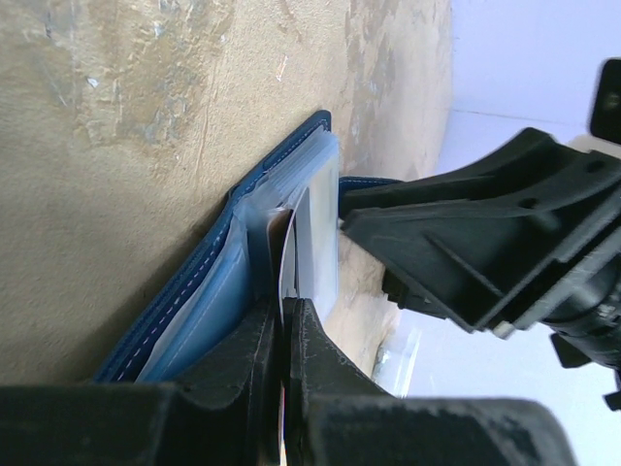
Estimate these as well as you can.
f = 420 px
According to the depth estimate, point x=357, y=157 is 256 mm from the camera.
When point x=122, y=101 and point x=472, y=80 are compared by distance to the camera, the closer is point x=122, y=101.
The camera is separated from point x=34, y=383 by 79 mm.
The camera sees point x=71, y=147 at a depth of 76 mm.
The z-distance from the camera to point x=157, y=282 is 107 mm.
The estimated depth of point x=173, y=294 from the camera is 102 mm.
